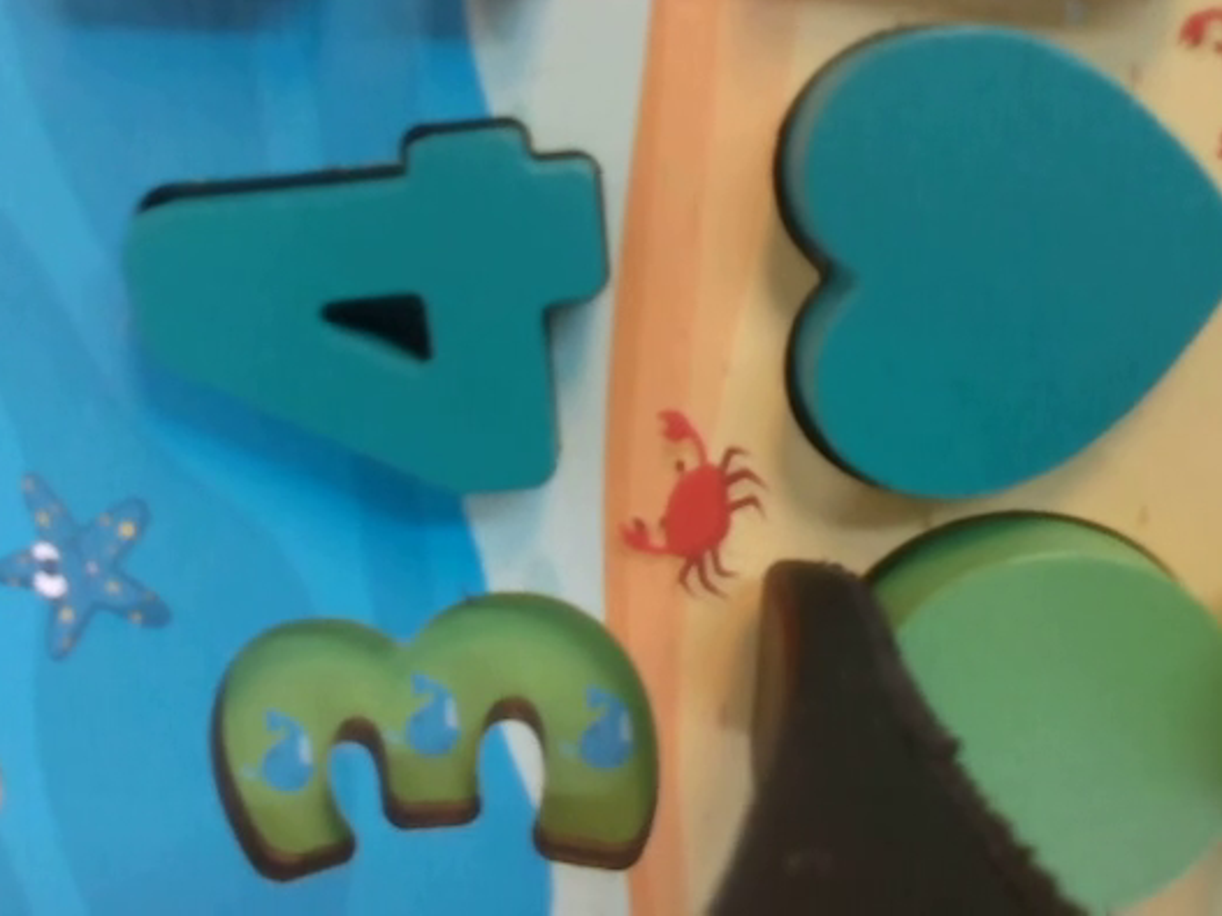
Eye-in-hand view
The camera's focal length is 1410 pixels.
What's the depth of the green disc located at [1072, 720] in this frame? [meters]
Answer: The distance from the camera to the green disc located at [1072, 720] is 0.118 meters.
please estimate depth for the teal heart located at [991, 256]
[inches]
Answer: Seen from the camera, the teal heart located at [991, 256] lies at a depth of 4.4 inches.
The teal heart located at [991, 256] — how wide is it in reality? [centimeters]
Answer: To grasp the teal heart located at [991, 256], the gripper must open about 3.5 centimeters.
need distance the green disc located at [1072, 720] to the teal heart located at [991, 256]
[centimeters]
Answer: distance from the green disc located at [1072, 720] to the teal heart located at [991, 256] is roughly 4.0 centimeters
